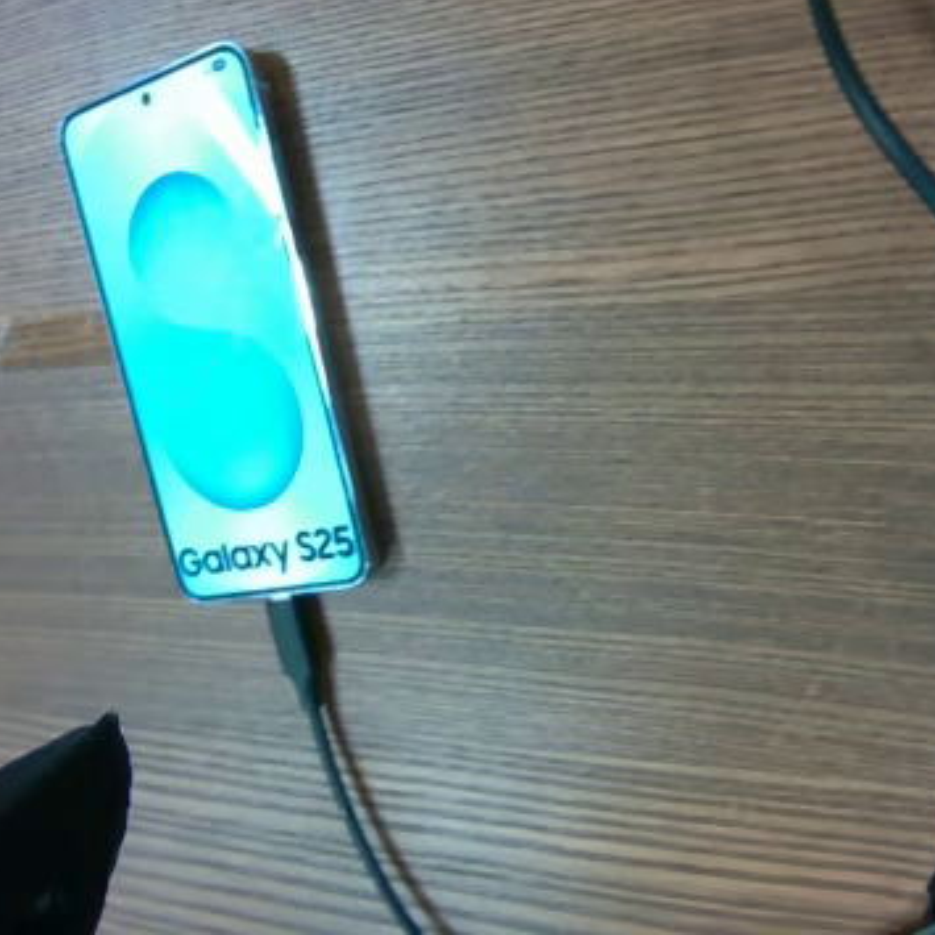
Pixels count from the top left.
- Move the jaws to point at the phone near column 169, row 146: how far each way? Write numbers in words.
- ten centimetres left, five centimetres up
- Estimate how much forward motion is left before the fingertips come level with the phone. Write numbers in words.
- seventeen centimetres
